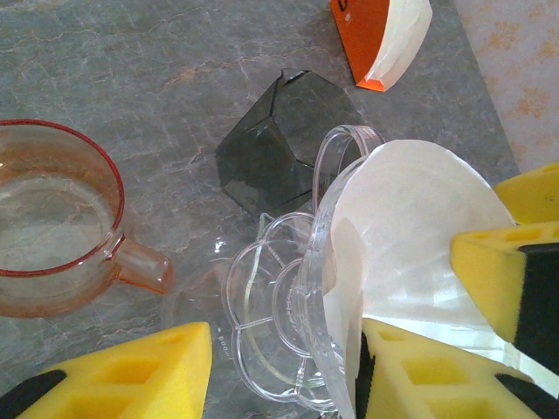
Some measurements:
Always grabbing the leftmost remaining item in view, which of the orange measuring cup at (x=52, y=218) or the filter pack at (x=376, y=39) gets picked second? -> the filter pack
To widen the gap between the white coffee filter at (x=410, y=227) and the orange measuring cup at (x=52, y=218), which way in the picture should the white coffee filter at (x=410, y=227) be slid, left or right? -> right
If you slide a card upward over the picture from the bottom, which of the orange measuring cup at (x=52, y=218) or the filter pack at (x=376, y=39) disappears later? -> the filter pack
